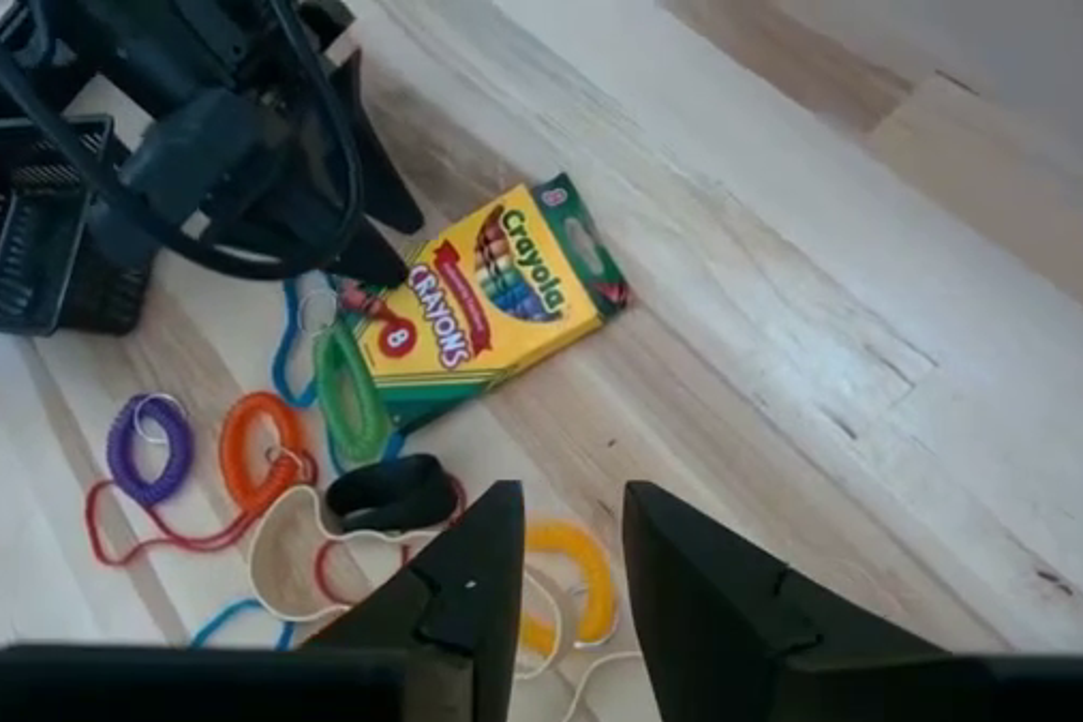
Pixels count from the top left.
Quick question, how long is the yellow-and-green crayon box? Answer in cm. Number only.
11.0

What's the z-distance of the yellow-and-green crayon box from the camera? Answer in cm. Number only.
28.5

